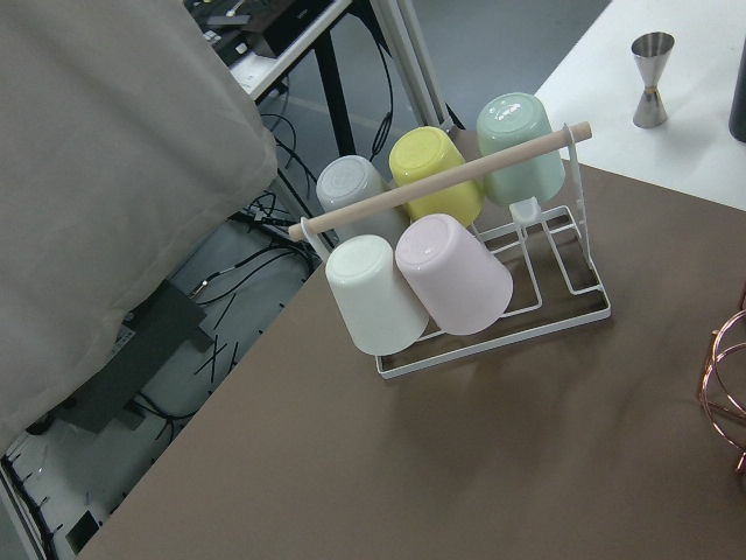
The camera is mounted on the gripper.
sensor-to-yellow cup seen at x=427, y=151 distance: 44.9 cm.
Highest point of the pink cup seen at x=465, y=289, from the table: 16.7 cm.
